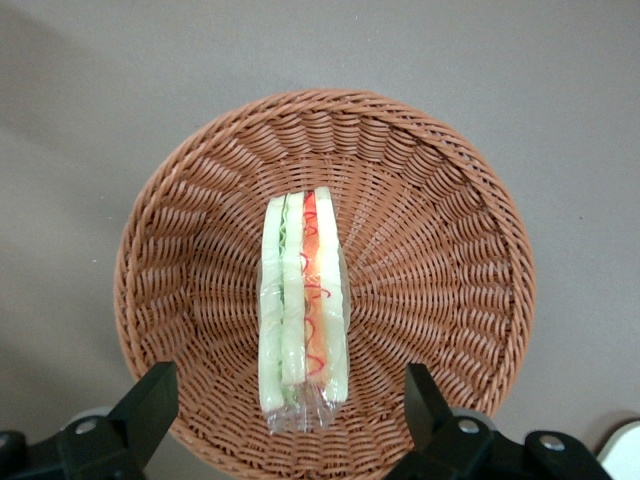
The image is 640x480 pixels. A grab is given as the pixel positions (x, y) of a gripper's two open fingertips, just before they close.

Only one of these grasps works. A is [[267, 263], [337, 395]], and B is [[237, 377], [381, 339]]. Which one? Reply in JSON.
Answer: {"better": "B", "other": "slips"}

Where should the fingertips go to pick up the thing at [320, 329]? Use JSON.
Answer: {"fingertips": [[227, 337], [380, 324]]}

